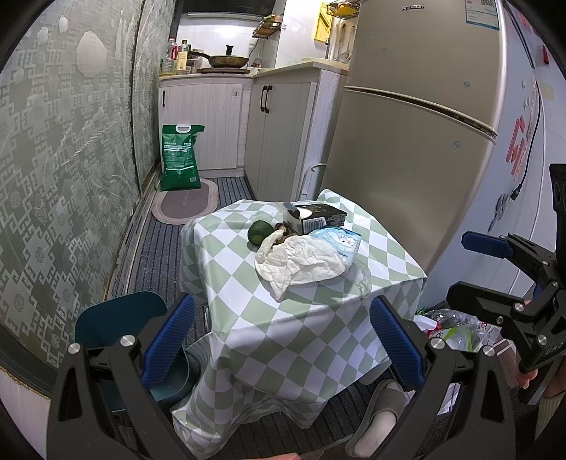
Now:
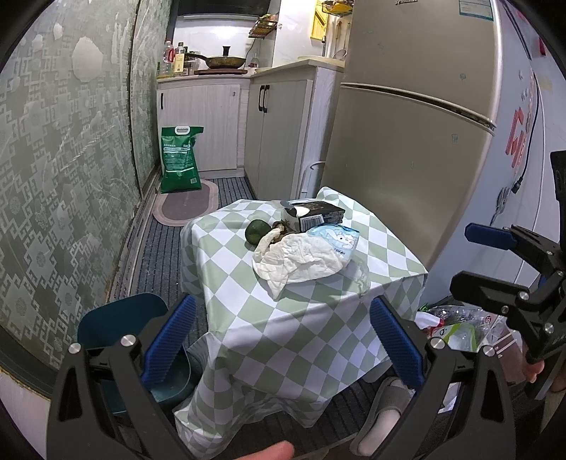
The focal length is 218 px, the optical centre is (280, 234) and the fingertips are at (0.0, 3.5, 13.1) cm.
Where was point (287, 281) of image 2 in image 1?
[290, 282]
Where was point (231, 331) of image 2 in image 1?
[235, 331]
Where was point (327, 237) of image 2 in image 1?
[330, 240]
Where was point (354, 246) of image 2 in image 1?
[356, 249]
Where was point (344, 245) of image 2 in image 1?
[346, 248]
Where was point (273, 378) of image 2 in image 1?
[274, 379]
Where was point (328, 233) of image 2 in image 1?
[331, 236]
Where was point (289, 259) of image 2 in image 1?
[292, 261]
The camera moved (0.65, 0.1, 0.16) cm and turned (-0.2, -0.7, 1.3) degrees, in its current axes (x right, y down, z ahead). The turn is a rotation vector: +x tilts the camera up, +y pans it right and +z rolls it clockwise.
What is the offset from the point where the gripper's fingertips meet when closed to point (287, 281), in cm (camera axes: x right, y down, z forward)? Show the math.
Same point in image 1: (290, 282)
Lens distortion: small
Corrected for the turn = (290, 282) rotated by (0.2, 0.7, -1.3) degrees = (294, 281)
Shift in x = 294 - 287 = 7 px, too small to triangulate
Estimated depth ≈ 20.7 cm
Right of the camera = (x - centre x) * depth / focal length = (287 - 280) * 20.7 / 218 = 0.7 cm
Down from the camera = (y - centre y) * depth / focal length = (281 - 234) * 20.7 / 218 = 4.5 cm
Offset = (right, down, depth) - fingertips = (0.7, 4.5, 20.7) - (0.0, 3.5, 13.1) = (0.7, 1.0, 7.6) cm
Between the fingers? no
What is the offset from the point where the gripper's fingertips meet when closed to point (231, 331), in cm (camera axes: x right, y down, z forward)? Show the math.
Same point in image 1: (235, 331)
Lens distortion: small
Corrected for the turn = (235, 331) rotated by (0.2, 0.7, -1.3) degrees = (240, 331)
Shift in x = 240 - 231 = 9 px, too small to triangulate
Estimated depth ≈ 16.8 cm
Right of the camera ≈ -4.1 cm
Down from the camera ≈ 8.2 cm
Offset = (right, down, depth) - fingertips = (-4.1, 8.2, 16.8) - (0.0, 3.5, 13.1) = (-4.1, 4.7, 3.7) cm
Between the fingers? no
